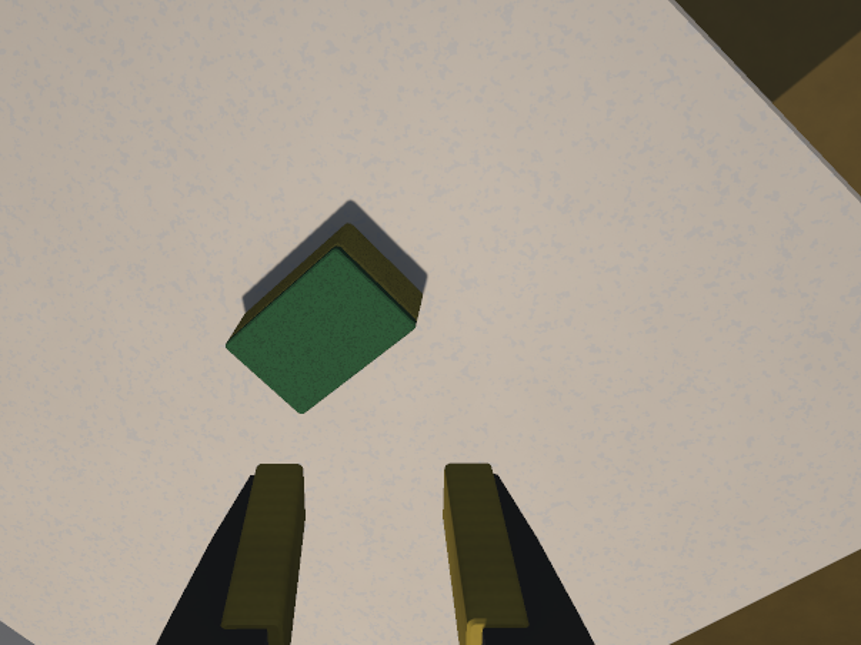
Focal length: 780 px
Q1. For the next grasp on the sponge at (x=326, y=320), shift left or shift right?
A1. left

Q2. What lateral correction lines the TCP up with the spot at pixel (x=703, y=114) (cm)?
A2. right 16.0 cm

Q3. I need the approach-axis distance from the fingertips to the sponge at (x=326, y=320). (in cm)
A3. approx. 26.8 cm

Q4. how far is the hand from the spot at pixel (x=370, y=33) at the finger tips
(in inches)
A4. approx. 11.6 in

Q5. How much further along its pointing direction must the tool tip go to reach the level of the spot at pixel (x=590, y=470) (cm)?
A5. approx. 28.9 cm

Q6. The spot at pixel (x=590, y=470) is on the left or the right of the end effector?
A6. right

